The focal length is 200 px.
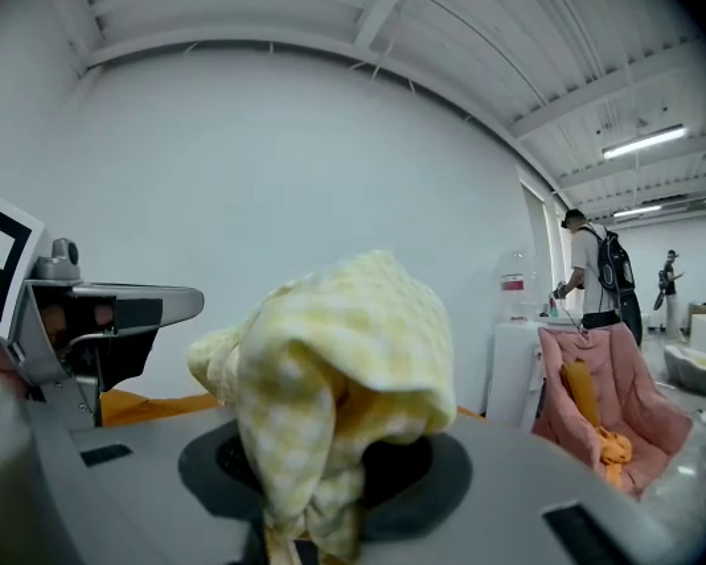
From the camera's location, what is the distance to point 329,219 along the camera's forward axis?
2.860ft

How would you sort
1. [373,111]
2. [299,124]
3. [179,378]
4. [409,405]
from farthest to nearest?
[373,111]
[299,124]
[179,378]
[409,405]

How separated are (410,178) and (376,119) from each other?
44.3 cm

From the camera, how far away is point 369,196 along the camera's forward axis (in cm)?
96.9

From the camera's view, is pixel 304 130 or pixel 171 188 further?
pixel 304 130

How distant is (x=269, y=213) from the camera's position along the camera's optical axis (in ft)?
2.519

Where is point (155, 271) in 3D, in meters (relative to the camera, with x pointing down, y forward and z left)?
(-0.053, 0.564, 0.766)

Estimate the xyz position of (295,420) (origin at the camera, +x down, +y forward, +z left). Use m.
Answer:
(0.051, 0.062, 0.020)

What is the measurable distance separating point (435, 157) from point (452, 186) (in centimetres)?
23.1

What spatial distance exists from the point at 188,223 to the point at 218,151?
37.0 cm

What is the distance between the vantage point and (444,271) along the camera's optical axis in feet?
3.707

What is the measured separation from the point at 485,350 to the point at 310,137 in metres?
1.721

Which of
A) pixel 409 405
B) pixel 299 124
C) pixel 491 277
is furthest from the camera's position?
pixel 491 277

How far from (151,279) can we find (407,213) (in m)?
1.246

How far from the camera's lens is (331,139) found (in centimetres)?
91.6

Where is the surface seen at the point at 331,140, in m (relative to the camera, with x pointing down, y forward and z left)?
(-0.742, 0.916, 0.099)

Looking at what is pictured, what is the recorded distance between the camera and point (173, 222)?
606 mm

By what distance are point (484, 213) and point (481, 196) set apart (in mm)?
150

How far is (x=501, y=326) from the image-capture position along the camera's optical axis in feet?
3.731

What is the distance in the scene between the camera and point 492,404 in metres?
1.153

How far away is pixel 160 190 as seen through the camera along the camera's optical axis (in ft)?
1.908

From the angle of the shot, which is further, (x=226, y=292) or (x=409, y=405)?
(x=226, y=292)

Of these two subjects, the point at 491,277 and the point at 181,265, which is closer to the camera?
the point at 181,265
